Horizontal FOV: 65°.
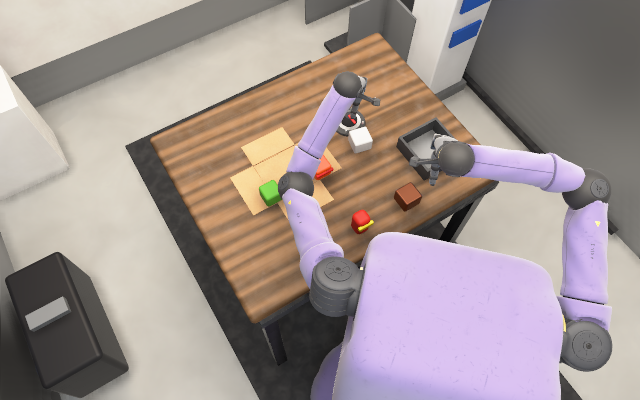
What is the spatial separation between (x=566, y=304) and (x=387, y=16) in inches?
76.35

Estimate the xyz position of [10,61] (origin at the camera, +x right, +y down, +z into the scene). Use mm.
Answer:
(-1421, -636, 2321)

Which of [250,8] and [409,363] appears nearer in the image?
[409,363]

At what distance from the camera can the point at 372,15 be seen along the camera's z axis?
2538 mm

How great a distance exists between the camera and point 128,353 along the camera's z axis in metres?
2.10

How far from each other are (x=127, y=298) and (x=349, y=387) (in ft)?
4.94

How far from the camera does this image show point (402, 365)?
0.93 meters

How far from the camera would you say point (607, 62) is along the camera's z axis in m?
1.98

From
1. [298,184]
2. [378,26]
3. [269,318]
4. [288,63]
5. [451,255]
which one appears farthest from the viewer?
[288,63]

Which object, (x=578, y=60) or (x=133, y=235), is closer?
(x=578, y=60)

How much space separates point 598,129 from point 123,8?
2239 millimetres

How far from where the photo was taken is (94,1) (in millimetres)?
2316

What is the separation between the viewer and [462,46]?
2.42 meters

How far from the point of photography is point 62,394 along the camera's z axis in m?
2.03

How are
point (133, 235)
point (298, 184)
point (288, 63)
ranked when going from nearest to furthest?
point (298, 184) < point (133, 235) < point (288, 63)

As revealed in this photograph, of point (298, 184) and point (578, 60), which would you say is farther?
point (578, 60)

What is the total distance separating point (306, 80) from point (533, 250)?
135.6 cm

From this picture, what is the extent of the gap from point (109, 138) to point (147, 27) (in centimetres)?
62.3

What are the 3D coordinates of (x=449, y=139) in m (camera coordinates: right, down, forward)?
(0.299, -0.139, 1.166)

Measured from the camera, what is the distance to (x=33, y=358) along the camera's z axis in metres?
1.78

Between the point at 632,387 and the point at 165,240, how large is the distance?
6.849 feet

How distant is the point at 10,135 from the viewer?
84.89 inches

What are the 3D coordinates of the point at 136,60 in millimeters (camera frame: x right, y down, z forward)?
(-1014, -771, 2795)
